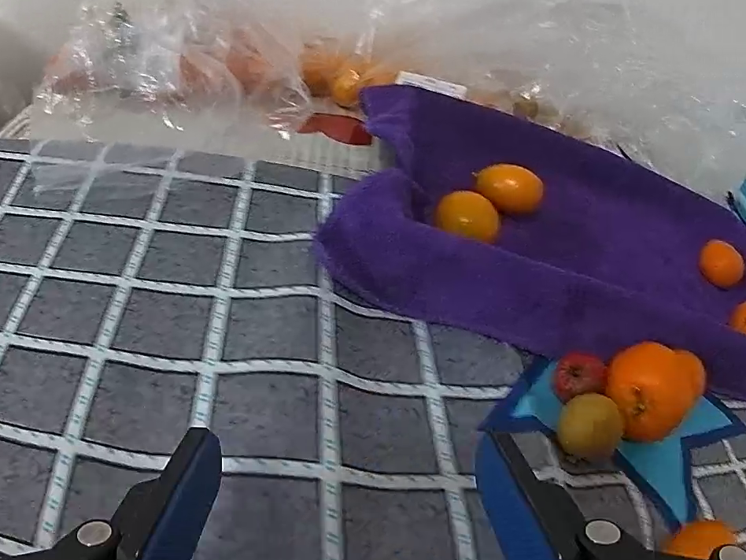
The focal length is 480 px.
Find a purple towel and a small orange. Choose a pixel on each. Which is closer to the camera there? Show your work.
Purple towel: at (577, 293), depth ≈ 19.0 cm
Small orange: at (468, 215), depth ≈ 22.5 cm
Comparison: 19.0 < 22.5
Answer: purple towel
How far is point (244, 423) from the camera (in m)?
0.15
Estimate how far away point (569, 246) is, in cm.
27.3
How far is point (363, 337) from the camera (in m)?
0.19
